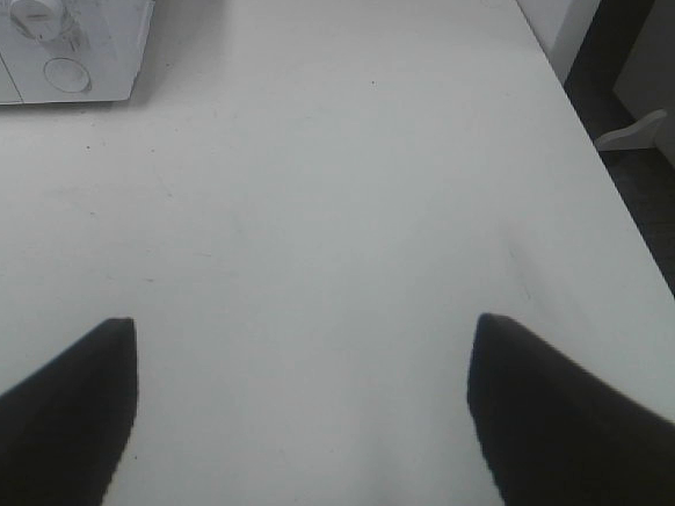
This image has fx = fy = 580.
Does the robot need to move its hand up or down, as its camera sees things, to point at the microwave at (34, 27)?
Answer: up
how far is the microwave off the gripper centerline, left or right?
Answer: left by 195 millimeters
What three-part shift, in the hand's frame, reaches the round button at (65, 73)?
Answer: left by 192 millimeters, up by 1 millimeter, forward by 402 millimeters
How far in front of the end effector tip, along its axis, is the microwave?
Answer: 361 millimeters
